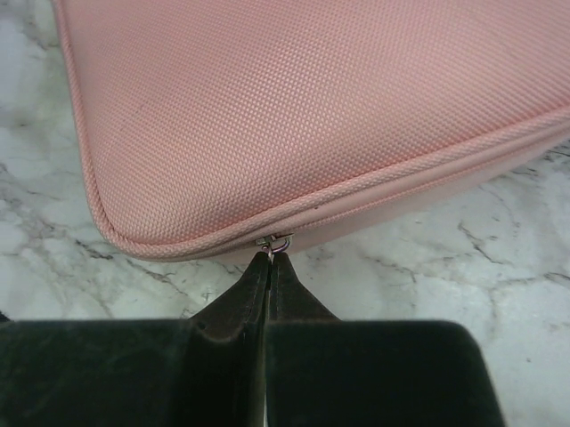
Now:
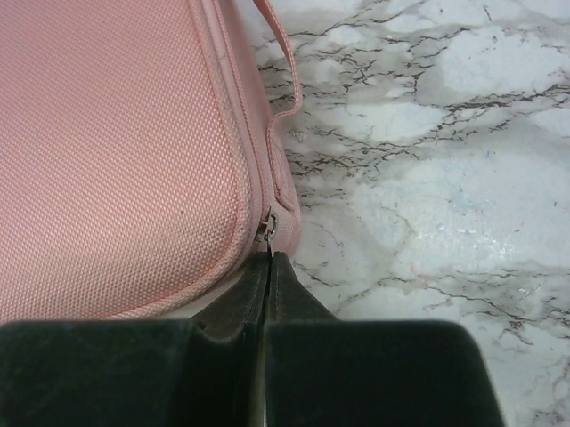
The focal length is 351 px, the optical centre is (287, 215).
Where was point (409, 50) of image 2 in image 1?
out of view
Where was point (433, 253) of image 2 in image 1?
out of view
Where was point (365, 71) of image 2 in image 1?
out of view
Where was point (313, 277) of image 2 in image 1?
[476, 247]
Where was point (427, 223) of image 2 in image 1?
out of view
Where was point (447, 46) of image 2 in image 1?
out of view
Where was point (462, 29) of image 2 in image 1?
out of view
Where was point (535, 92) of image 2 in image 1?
out of view
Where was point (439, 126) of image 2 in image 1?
out of view
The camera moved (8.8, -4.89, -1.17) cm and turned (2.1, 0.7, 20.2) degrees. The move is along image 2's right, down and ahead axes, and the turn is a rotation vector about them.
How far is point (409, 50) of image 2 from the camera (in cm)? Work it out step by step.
In image 1: out of view, so can't triangulate
Depth by eye ~ 21.4 cm
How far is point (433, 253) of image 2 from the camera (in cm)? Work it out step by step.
In image 1: out of view, so can't triangulate
Depth by eye ~ 19.3 cm
